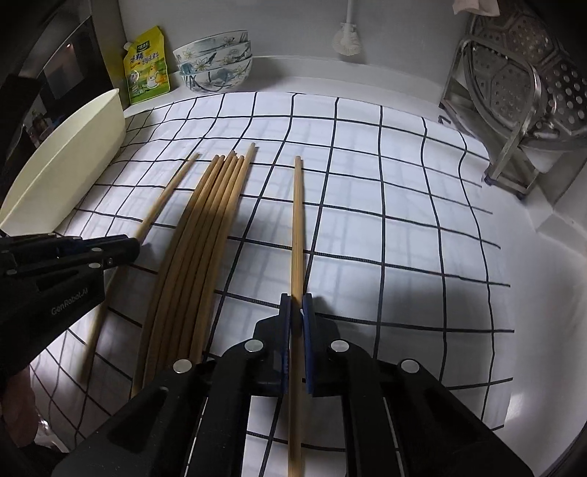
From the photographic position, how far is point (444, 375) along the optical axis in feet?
0.33

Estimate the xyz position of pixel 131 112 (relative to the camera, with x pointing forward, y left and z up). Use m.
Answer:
(0.317, 0.346, 0.292)

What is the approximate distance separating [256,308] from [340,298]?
0.05m

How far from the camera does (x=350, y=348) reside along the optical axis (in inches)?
2.85

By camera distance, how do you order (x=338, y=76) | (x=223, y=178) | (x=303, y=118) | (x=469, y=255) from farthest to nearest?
1. (x=338, y=76)
2. (x=303, y=118)
3. (x=223, y=178)
4. (x=469, y=255)

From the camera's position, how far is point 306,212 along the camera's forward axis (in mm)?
162

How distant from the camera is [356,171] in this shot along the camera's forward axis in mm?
183

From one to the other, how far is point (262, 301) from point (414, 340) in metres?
0.10

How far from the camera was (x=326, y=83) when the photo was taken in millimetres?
302

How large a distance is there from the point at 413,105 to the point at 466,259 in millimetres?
292

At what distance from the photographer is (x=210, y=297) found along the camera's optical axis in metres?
0.13

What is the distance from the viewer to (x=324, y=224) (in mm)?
156

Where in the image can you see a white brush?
(346, 36)

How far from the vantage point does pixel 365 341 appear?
0.384ft

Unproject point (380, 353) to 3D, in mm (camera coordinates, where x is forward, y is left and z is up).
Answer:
(113, -49, -59)

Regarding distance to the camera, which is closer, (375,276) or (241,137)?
(375,276)

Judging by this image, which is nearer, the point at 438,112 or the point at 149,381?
the point at 149,381

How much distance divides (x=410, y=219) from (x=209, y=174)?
0.17 meters
